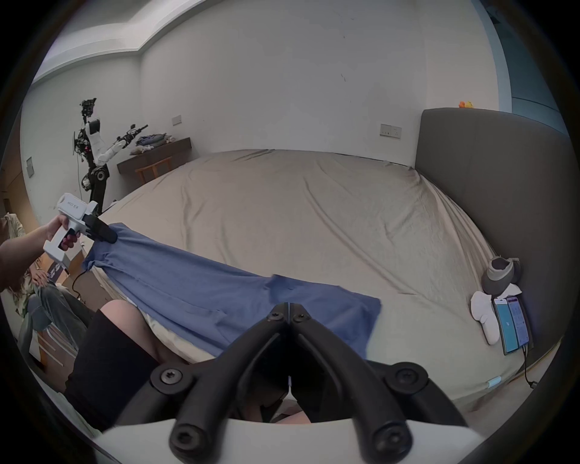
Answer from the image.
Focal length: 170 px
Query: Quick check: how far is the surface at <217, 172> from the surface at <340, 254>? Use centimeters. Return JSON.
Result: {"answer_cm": 91.5}
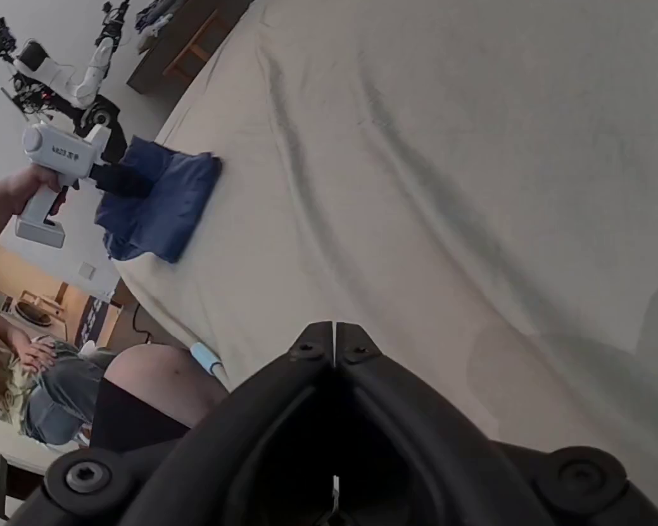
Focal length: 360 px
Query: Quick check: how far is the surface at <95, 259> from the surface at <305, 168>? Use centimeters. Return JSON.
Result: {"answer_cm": 228.8}
